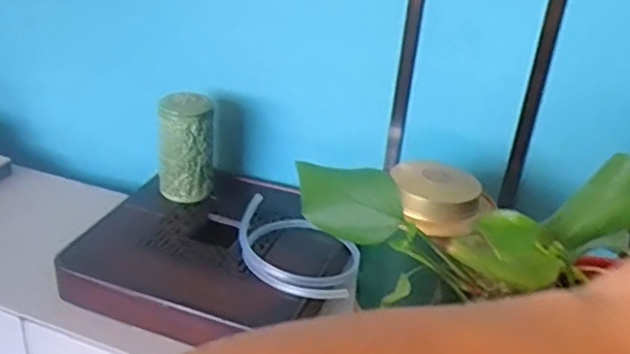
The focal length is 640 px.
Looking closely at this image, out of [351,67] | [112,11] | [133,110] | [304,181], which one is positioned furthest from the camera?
[351,67]

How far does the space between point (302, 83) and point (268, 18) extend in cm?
23.7

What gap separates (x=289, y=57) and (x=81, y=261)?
1039 millimetres

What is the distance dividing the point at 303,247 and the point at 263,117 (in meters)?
0.311

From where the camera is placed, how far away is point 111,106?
5.030ft

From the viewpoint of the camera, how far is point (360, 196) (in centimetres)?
44.5

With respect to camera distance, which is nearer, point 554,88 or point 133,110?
point 554,88

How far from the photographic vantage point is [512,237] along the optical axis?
43.0 centimetres

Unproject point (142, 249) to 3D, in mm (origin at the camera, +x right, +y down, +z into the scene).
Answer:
(-250, 104, 906)

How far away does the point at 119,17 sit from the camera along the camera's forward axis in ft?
4.708

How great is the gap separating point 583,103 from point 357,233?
58.1 cm

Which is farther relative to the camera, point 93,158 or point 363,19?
point 363,19

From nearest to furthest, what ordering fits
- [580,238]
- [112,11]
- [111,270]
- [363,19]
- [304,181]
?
[580,238] < [304,181] < [111,270] < [112,11] < [363,19]

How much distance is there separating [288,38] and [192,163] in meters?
0.834

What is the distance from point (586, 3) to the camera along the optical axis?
85.7cm

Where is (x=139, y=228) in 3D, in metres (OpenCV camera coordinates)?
(-0.264, 0.077, 0.944)

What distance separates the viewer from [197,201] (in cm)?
102.4

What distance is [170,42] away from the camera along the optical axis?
1.591 meters

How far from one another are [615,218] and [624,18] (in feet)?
1.705

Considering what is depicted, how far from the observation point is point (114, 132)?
1557 millimetres

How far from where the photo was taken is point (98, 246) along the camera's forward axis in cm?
90.9

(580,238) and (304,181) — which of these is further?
(304,181)

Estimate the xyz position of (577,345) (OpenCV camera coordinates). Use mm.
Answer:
(111, 72, 289)
